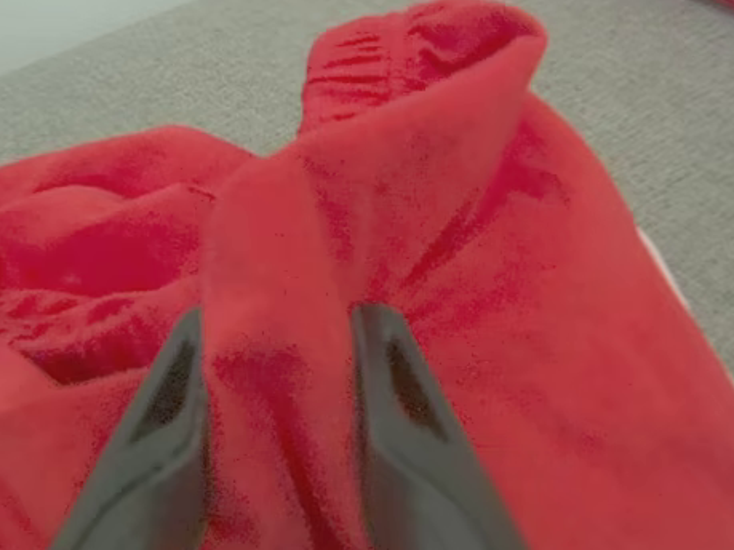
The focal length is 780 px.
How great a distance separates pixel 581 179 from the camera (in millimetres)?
136

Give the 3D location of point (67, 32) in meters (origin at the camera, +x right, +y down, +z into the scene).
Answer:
(-0.178, -0.145, 0.446)

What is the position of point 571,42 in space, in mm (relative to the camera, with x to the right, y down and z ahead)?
(71, -81, 284)

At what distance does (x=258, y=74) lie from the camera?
0.260 meters

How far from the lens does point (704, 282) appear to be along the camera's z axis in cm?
20.2

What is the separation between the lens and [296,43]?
0.276 m

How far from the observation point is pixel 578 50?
280 millimetres

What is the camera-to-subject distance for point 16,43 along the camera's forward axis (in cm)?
42.9

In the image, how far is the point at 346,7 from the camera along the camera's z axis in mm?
300

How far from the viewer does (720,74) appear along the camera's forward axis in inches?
10.77

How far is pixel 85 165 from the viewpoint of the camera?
0.593 feet

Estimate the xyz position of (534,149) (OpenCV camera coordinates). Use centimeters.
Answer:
(2.8, -2.1, 13.7)
